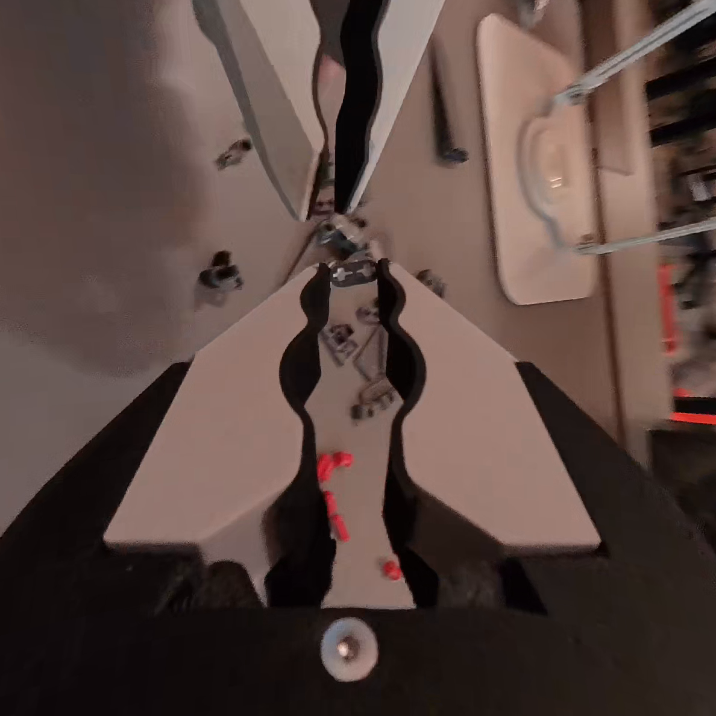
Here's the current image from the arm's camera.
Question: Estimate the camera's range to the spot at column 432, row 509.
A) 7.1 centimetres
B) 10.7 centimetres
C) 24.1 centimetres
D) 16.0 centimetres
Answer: A

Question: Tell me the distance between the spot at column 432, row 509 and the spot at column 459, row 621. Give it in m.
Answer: 0.018 metres

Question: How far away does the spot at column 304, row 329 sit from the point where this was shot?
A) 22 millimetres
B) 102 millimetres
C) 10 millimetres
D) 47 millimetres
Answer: B

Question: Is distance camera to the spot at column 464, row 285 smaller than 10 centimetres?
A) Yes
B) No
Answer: B

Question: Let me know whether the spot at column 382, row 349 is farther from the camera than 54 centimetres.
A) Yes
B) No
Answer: B

